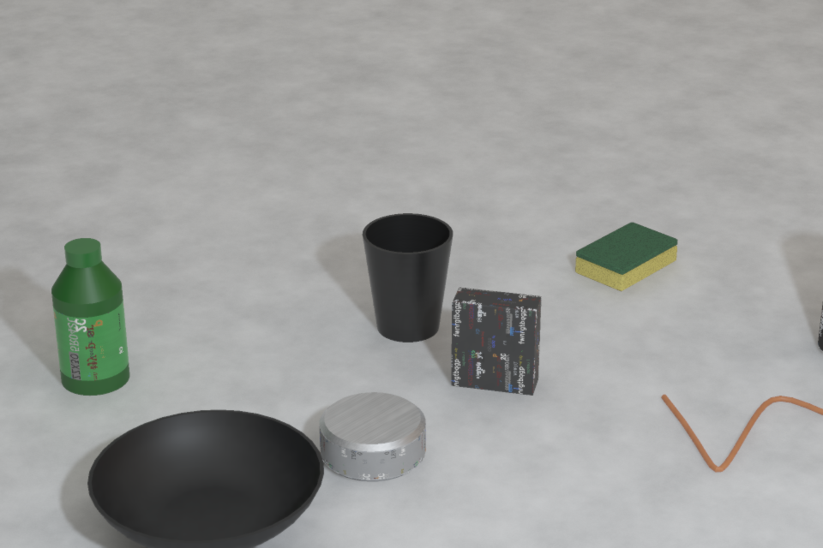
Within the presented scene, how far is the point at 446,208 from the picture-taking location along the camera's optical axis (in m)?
1.846

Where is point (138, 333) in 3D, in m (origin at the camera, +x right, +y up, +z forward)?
(-0.247, -0.054, 1.620)

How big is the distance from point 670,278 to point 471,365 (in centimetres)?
28.0

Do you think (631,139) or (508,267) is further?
(631,139)

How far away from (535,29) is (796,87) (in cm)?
36.0

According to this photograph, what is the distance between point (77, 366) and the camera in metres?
1.513

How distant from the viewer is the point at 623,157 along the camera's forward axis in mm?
1956

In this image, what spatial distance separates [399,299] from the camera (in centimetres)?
157.8

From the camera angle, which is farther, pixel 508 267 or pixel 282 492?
pixel 508 267

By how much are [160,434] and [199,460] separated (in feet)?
0.120

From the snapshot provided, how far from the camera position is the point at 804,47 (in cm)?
225.1

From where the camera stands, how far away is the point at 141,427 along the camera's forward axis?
4.606 ft

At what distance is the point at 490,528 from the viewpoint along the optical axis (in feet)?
4.452

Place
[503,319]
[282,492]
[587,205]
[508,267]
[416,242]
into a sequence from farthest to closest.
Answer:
[587,205], [508,267], [416,242], [503,319], [282,492]

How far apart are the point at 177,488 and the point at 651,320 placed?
485mm

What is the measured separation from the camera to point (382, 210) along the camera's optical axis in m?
1.843

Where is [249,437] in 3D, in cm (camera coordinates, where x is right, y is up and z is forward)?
(-12.9, -12.9, 141.9)

